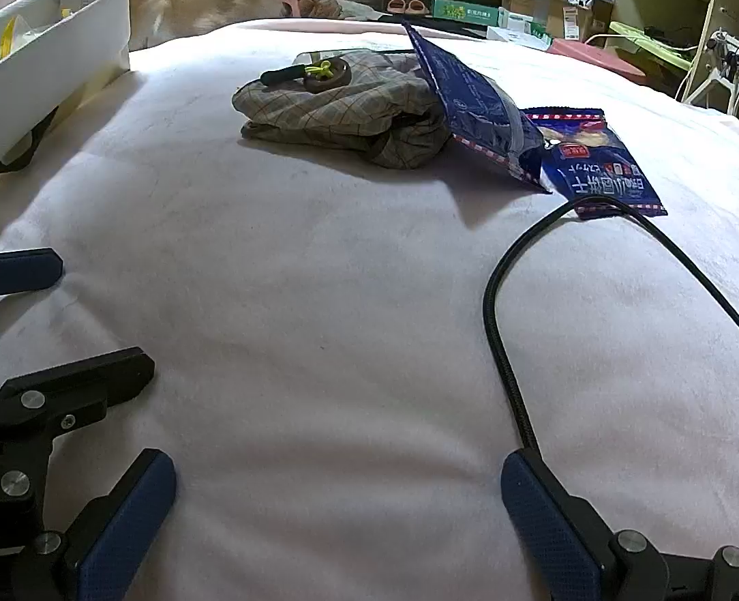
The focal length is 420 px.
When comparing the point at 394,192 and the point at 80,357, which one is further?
the point at 394,192

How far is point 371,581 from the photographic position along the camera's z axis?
0.088m

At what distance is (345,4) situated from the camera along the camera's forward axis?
1.614 m

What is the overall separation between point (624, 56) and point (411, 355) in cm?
133.6

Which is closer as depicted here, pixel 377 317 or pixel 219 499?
pixel 219 499

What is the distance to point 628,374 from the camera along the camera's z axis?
140 mm

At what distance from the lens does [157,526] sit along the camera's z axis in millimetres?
84

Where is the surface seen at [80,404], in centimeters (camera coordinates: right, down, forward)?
(-7.4, 2.6, 8.7)

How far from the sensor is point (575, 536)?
0.070 metres

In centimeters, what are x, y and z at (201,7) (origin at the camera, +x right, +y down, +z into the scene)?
(-33.7, -63.4, 68.2)

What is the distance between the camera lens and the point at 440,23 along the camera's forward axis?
5.591ft

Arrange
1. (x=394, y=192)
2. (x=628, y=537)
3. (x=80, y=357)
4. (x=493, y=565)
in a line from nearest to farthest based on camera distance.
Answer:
(x=628, y=537), (x=493, y=565), (x=80, y=357), (x=394, y=192)

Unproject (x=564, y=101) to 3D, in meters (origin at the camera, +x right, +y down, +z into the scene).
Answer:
(0.167, -0.170, 0.301)

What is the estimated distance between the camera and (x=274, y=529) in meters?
0.095

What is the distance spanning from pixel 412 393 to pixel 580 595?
76mm

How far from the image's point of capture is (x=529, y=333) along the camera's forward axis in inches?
5.66

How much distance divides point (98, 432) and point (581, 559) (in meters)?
0.129

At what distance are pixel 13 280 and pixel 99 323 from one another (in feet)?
0.147

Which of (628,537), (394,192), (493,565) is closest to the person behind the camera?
(628,537)

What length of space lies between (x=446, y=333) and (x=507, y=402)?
0.031 m

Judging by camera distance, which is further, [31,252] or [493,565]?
[31,252]

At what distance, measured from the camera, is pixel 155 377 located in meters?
0.116

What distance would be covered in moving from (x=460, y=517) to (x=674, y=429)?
9.8 centimetres
